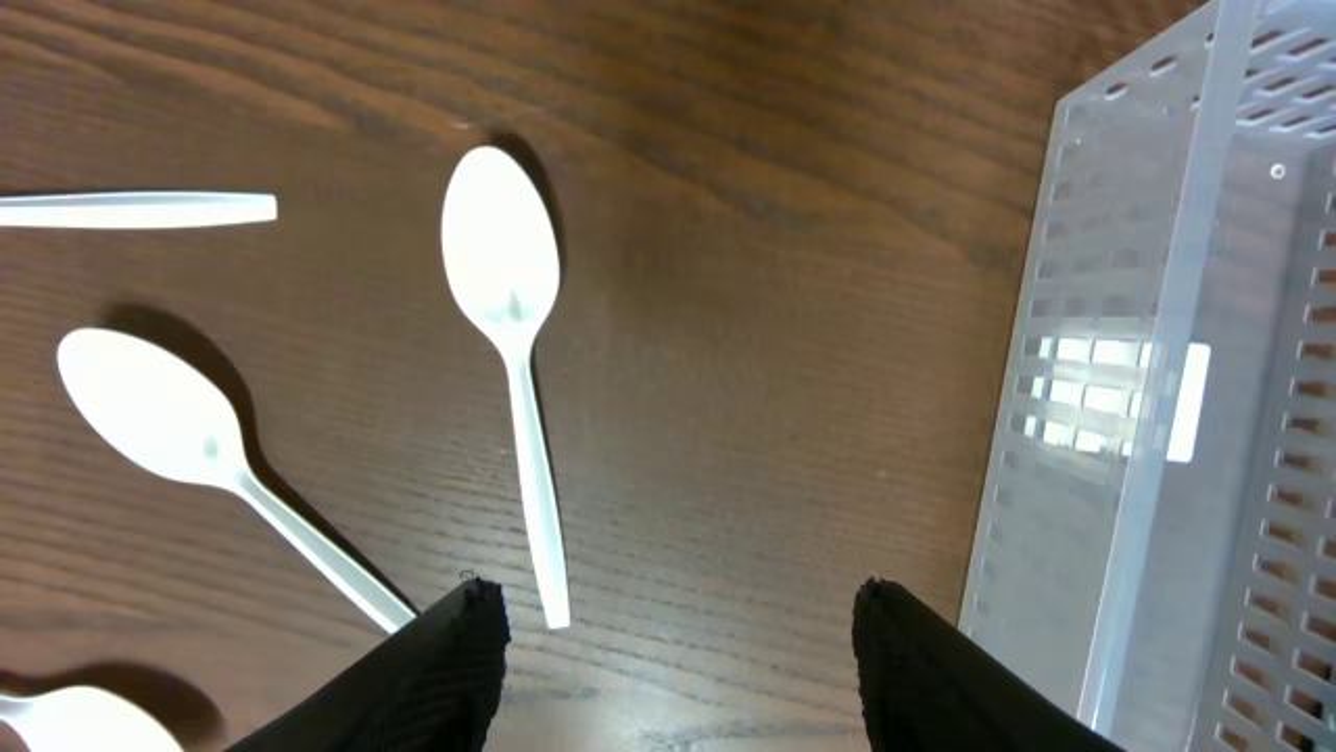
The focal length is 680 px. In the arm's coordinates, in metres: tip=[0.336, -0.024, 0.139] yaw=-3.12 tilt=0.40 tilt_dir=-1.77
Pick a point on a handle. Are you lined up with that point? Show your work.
Handle: pixel (531, 450)
Where the gripper would land: (634, 444)
Gap right in the picture: about -0.037 m
Gap up in the picture: about -0.001 m
Picture right, in the arm's axes = (cos(yaw), sin(yaw)) = (cos(-3.12), sin(-3.12)) = (-1.000, -0.022)
Picture up, in the arm's axes = (-sin(yaw), cos(yaw)) = (0.022, -1.000)
Move = gap right * picture right + gap up * picture up = -0.037 * (-1.000, -0.022) + (-0.001) * (0.022, -1.000) = (0.037, 0.002) m
Target = tip + move = (0.336, -0.024) + (0.037, 0.002) = (0.373, -0.022) m
Distance to move = sqrt(0.037^2 + 0.002^2) = 0.037 m
Lined up (within 0.02 m)? 0.037 >= 0.02, so no
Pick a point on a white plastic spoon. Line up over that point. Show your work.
White plastic spoon: pixel (72, 719)
Where the gripper would land: (634, 444)
Gap right in the picture: about -0.197 m
Gap up in the picture: about -0.096 m
Picture right, in the arm's axes = (cos(yaw), sin(yaw)) = (cos(-3.12), sin(-3.12)) = (-1.000, -0.022)
Picture up, in the arm's axes = (-sin(yaw), cos(yaw)) = (0.022, -1.000)
Move = gap right * picture right + gap up * picture up = -0.197 * (-1.000, -0.022) + (-0.096) * (0.022, -1.000) = (0.195, 0.100) m
Target = tip + move = (0.336, -0.024) + (0.195, 0.100) = (0.531, 0.076) m
Distance to move = sqrt(0.195^2 + 0.100^2) = 0.219 m
Lined up already (within 0.02 m)? 0.219 >= 0.02, so no
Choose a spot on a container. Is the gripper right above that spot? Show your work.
Container: pixel (1213, 581)
Where the gripper would land: (634, 444)
Gap right in the picture: about 0.228 m
Gap up in the picture: about -0.056 m
Picture right, in the arm's axes = (cos(yaw), sin(yaw)) = (cos(-3.12), sin(-3.12)) = (-1.000, -0.022)
Picture up, in the arm's axes = (-sin(yaw), cos(yaw)) = (0.022, -1.000)
Move = gap right * picture right + gap up * picture up = 0.228 * (-1.000, -0.022) + (-0.056) * (0.022, -1.000) = (-0.229, 0.051) m
Target = tip + move = (0.336, -0.024) + (-0.229, 0.051) = (0.107, 0.027) m
Distance to move = sqrt((-0.229)^2 + 0.051^2) = 0.235 m
Lined up (within 0.02 m)? 0.235 >= 0.02, so no
